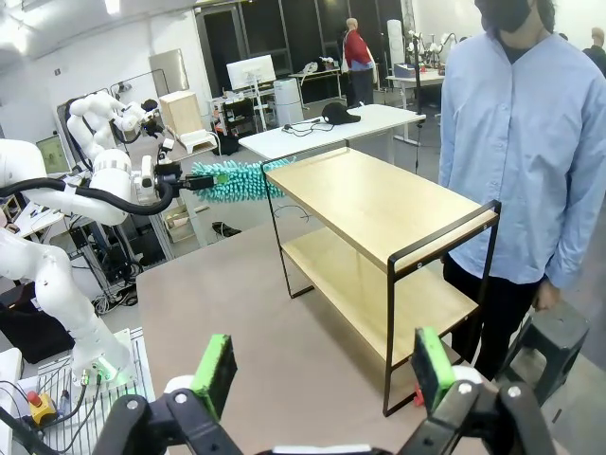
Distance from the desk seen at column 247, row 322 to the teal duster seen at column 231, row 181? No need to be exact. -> 0.34m
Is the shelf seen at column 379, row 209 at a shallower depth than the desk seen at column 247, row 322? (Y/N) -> Y
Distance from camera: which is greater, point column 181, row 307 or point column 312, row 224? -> point column 312, row 224
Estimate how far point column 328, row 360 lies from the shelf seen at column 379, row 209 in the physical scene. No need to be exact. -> 0.35m
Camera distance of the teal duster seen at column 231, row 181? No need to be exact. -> 0.81m
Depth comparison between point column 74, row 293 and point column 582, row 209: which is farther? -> point column 74, row 293
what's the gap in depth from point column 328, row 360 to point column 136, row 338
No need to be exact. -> 0.31m
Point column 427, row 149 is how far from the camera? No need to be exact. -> 3.60m
